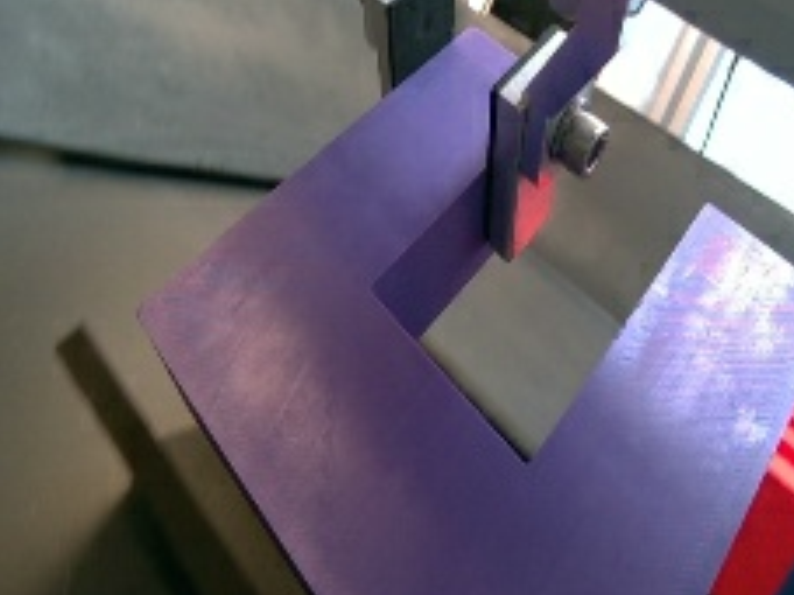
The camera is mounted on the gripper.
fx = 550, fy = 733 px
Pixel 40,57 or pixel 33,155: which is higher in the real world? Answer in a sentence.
Pixel 40,57 is higher.

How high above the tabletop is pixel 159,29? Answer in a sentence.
It's 47 mm up.

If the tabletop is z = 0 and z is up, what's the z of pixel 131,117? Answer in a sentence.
Its height is 18 mm.

